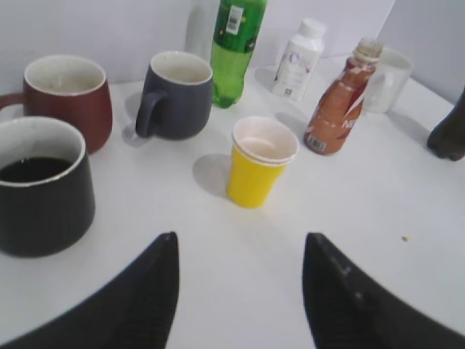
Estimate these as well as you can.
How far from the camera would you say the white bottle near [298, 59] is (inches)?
roughly 22.1 inches

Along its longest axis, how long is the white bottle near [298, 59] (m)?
roughly 0.125 metres

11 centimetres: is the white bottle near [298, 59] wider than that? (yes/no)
no

